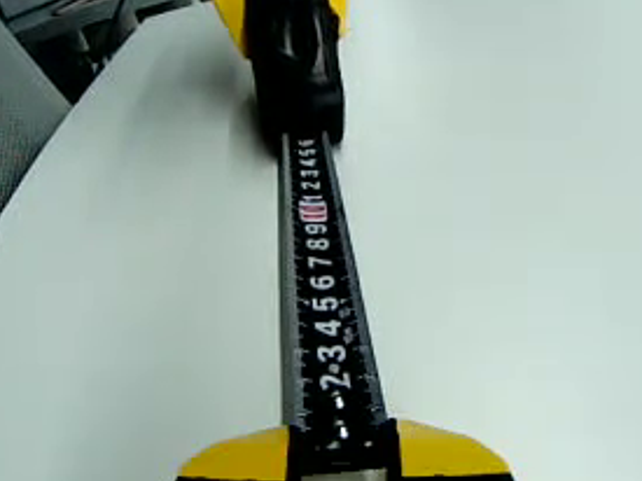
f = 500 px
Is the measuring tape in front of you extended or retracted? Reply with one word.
Extended
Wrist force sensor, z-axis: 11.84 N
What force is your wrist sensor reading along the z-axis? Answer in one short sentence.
My wrist sensor reads 11.84 N along the z-axis.
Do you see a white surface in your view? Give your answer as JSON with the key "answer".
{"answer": "yes"}
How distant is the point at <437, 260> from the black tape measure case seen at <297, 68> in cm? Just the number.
11.5
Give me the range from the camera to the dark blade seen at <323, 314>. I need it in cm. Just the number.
15.6
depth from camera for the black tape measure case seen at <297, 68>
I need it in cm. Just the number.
22.7
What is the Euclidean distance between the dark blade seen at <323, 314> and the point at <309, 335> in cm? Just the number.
0.9
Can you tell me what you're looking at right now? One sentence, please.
A black tape measure with white numbers is pulled out across a white surface, with its end at the yellow-tipped gripper in the foreground.
